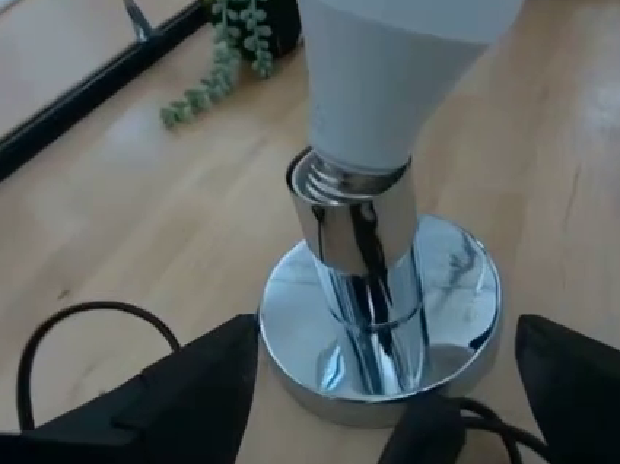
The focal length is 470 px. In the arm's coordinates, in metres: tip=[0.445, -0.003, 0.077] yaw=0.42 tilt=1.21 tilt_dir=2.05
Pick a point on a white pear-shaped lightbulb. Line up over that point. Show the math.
White pear-shaped lightbulb: pixel (398, 38)
Going straight down, the gripper lands at: (403, 444)
Gap right in the picture ≈ 0.011 m
Gap up in the picture ≈ 0.034 m
Picture right, in the arm's axes = (cos(yaw), sin(yaw)) = (cos(0.42), sin(0.42)) = (0.913, 0.408)
Picture up, in the arm's axes = (-sin(yaw), cos(yaw)) = (-0.408, 0.913)
Move = gap right * picture right + gap up * picture up = 0.011 * (0.913, 0.408) + 0.034 * (-0.408, 0.913) = (-0.004, 0.036) m
Target = tip + move = (0.445, -0.003) + (-0.004, 0.036) = (0.441, 0.033) m
Length of the move = sqrt((-0.004)^2 + 0.036^2) = 0.036 m
Lined up before moving (within 0.02 m)? 0.036 >= 0.02, so no
